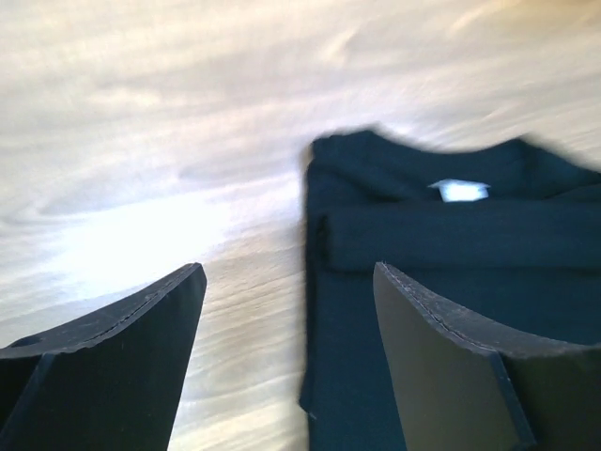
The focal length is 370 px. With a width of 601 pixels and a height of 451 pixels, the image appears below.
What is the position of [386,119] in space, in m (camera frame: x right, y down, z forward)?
(0.066, -0.088, 0.292)

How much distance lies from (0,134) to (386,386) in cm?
32.0

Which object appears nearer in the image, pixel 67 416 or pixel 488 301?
pixel 67 416

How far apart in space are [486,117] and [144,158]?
0.904 feet

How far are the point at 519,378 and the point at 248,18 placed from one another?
0.980 feet

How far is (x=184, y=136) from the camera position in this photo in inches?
10.46

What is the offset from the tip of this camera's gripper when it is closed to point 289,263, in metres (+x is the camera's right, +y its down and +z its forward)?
(-0.004, 0.008, 0.125)

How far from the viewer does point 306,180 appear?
27.6 cm

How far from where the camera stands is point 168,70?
0.266 metres

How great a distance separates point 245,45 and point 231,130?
0.066m

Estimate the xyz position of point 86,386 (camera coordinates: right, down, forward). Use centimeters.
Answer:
(-4.2, 3.0, 7.0)

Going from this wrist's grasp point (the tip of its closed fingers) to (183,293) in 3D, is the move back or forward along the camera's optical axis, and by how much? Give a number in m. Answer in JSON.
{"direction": "back", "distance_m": 0.024}

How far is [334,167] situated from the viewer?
276mm

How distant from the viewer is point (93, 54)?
0.257 m

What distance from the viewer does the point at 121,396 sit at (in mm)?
83

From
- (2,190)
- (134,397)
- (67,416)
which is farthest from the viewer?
(2,190)

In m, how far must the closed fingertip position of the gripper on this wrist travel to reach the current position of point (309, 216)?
0.129

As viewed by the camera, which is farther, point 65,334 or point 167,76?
point 167,76

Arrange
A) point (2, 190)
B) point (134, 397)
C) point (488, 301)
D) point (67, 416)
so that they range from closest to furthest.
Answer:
point (67, 416), point (134, 397), point (2, 190), point (488, 301)

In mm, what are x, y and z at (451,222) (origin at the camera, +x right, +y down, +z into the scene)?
(112, -7, 277)

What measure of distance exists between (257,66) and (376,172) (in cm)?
12.0

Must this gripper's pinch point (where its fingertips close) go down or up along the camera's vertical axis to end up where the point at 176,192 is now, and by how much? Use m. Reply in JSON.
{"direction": "up", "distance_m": 0.044}

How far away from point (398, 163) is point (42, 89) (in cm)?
26.1

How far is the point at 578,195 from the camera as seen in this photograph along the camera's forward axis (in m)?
0.310

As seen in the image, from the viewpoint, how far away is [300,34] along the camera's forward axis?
0.283 meters

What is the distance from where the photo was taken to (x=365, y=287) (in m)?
0.267

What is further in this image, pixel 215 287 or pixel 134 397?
pixel 215 287
